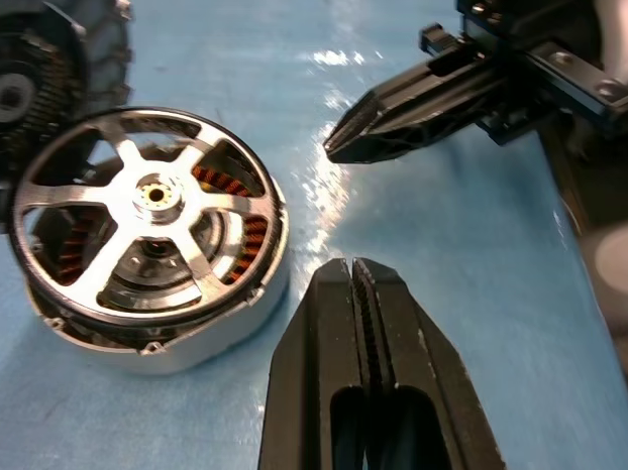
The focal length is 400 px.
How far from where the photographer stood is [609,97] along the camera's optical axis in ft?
0.39

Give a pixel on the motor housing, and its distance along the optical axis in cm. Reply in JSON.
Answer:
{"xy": [182, 342], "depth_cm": 12.6}

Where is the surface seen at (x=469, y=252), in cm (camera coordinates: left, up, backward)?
(-6.8, -0.8, -17.5)

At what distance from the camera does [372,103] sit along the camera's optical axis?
0.15 m

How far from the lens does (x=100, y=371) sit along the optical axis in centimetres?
14.6

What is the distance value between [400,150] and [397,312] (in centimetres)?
10.1

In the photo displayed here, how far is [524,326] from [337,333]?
0.12 metres

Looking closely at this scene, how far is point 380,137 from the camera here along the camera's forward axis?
15.1cm

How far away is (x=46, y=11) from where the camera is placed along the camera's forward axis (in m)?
0.11

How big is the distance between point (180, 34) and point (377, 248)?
8.52 inches

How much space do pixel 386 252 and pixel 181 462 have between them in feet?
0.36

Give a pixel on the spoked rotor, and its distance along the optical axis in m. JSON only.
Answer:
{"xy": [153, 212], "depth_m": 0.130}

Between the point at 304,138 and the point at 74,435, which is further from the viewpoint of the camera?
the point at 304,138

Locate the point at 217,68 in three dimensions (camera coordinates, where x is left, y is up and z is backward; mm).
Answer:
(62, 108, -255)

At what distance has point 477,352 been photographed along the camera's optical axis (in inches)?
5.89

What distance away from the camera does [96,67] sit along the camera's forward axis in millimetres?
137

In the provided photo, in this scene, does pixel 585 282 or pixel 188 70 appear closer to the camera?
pixel 585 282

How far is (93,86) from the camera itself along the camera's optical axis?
5.53 inches

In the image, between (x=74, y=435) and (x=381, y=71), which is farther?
(x=381, y=71)
